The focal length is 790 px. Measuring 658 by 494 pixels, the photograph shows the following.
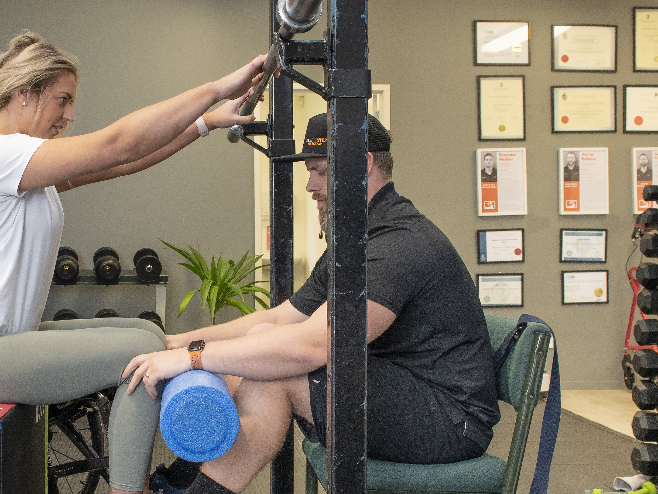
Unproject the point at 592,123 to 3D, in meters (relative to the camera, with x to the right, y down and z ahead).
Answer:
(1.61, -0.75, 5.27)

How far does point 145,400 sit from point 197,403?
21 centimetres

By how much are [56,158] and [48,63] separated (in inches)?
11.2

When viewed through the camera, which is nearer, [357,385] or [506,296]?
[357,385]

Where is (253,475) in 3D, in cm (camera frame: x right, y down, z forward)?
(-14, 41, 140)

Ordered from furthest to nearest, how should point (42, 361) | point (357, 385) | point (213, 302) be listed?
1. point (213, 302)
2. point (42, 361)
3. point (357, 385)

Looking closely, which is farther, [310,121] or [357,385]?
[310,121]

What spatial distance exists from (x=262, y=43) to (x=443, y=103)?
3.87ft

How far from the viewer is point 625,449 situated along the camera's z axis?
357 centimetres

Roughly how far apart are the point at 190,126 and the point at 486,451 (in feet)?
3.61

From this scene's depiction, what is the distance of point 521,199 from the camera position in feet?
17.0

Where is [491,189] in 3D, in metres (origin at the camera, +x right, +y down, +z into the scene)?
(0.98, -0.34, 5.15)

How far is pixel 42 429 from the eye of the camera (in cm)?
167

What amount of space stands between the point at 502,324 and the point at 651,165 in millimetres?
3955

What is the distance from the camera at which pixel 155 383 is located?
135cm

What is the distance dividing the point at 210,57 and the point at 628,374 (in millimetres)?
2973

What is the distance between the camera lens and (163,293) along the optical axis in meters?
4.46

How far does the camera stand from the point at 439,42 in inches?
202

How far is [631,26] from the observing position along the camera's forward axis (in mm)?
5380

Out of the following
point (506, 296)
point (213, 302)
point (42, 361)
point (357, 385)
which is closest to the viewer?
point (357, 385)

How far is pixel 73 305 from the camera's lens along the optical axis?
4.58 meters

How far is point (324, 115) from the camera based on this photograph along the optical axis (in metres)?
1.51

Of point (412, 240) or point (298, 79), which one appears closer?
point (298, 79)
